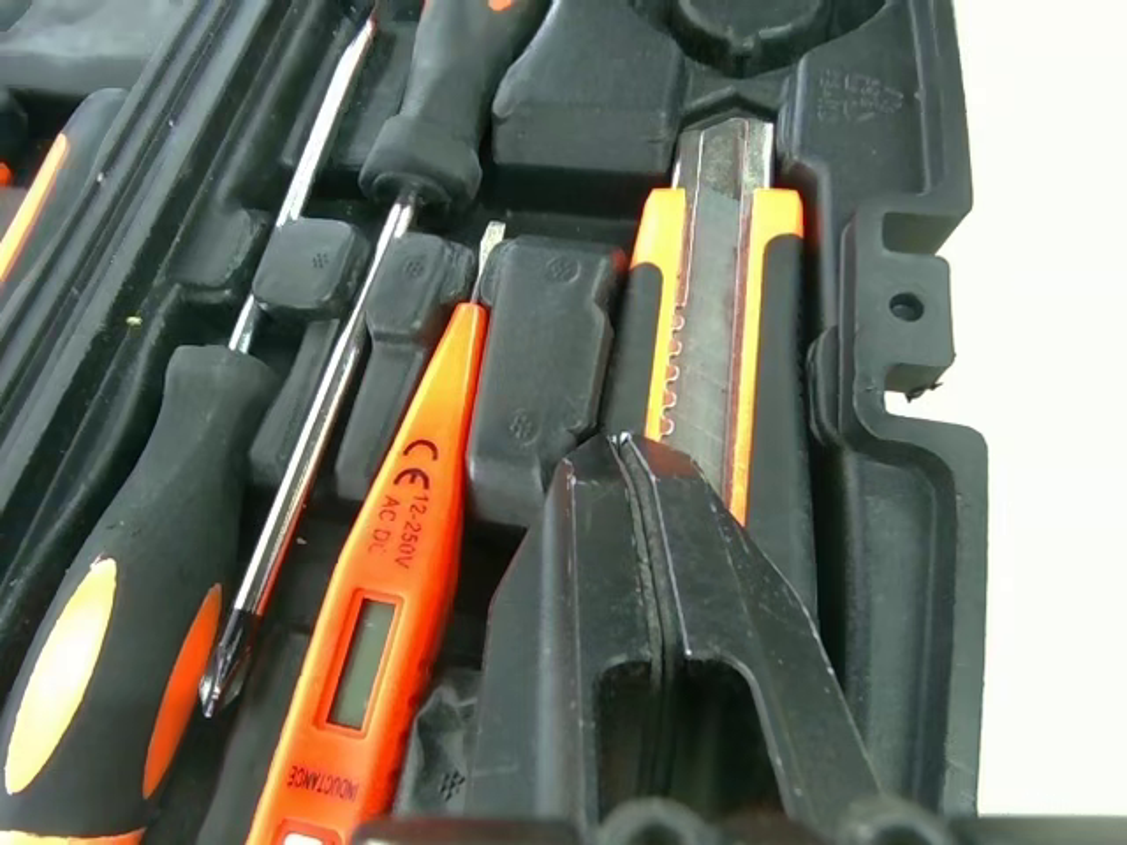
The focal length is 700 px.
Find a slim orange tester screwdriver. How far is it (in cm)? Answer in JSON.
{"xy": [381, 580], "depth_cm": 9.9}
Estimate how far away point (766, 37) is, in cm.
13.4
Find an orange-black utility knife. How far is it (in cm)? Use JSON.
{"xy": [715, 335], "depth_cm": 11.1}
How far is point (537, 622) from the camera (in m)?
0.062
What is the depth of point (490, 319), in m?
0.114
